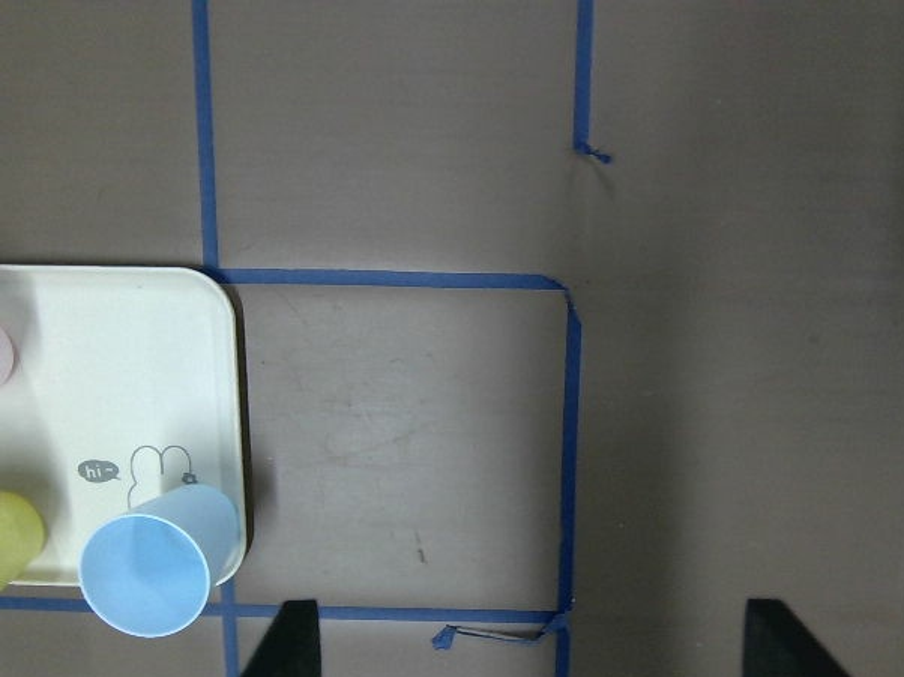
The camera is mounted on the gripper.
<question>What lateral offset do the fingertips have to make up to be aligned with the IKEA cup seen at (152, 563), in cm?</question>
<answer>23.4 cm left</answer>
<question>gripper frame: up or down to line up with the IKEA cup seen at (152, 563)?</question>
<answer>down</answer>
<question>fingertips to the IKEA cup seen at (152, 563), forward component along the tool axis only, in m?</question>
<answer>0.288 m</answer>
